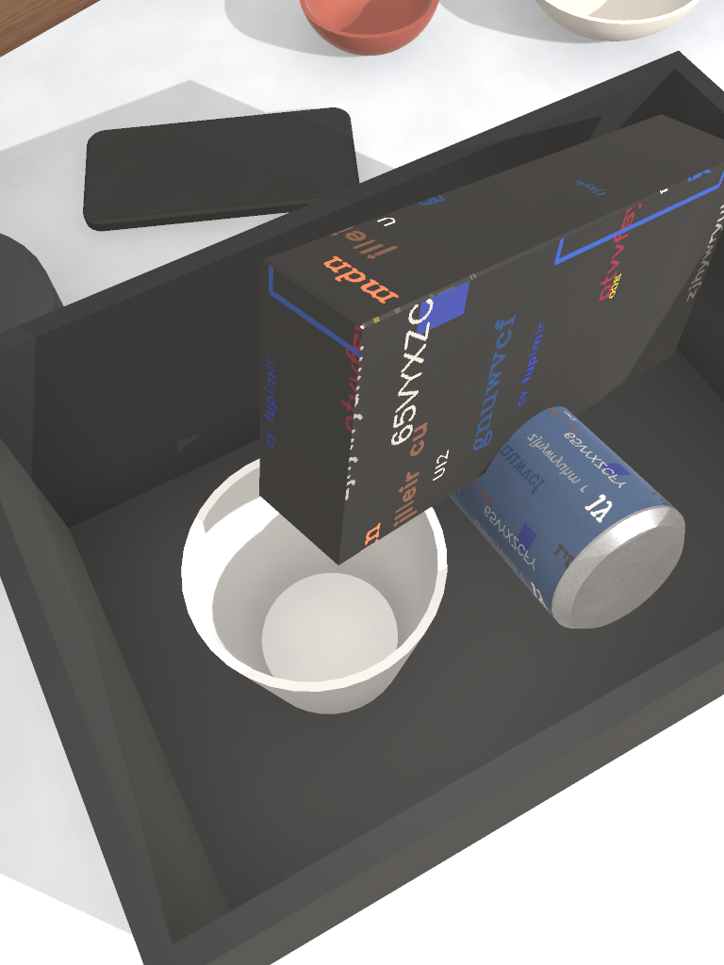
Give me the longest visible dimension of the phone. Report lengths in mm. Roughly is fine. Leave out the unit.

145

